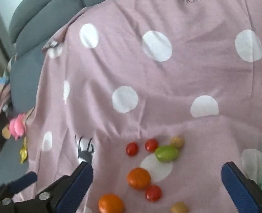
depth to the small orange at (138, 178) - 25.7 centimetres
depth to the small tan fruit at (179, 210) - 19.0 centimetres
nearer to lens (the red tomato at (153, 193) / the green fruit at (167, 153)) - the red tomato
